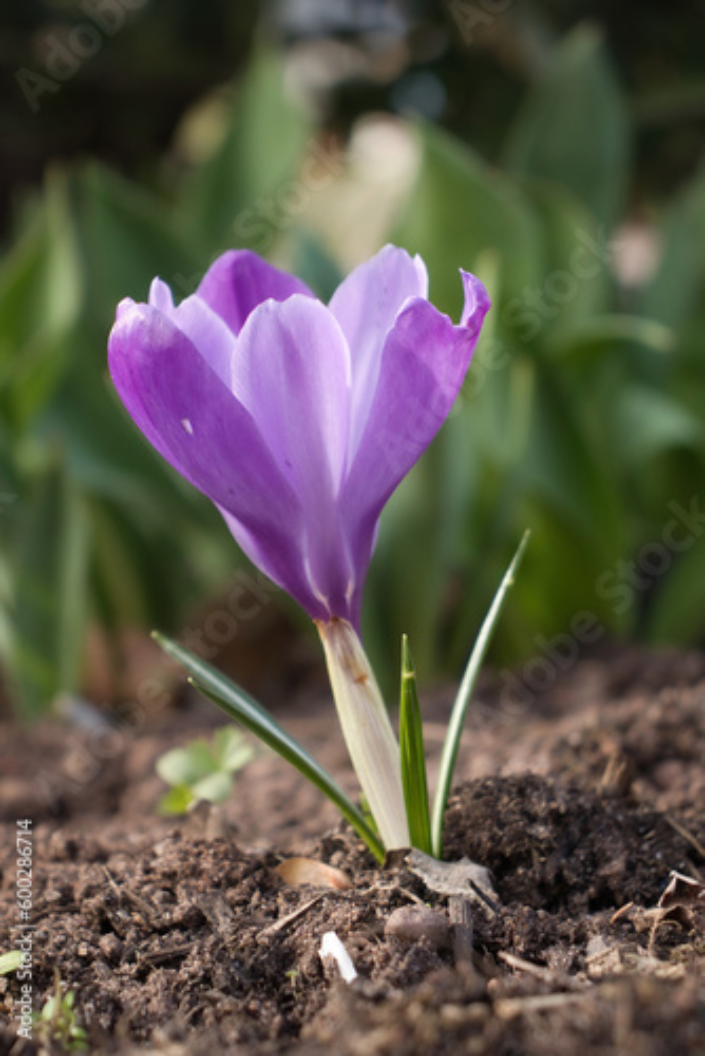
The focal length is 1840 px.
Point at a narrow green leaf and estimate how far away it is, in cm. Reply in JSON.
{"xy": [465, 700], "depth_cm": 27.5}
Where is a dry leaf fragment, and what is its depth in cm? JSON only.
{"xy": [454, 877], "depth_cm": 27.4}
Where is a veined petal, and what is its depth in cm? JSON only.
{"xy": [305, 421], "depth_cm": 25.7}
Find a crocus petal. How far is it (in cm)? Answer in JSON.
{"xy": [408, 406], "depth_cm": 25.5}
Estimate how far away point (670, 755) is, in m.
0.34
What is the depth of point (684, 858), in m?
0.29
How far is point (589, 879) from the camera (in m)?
0.28
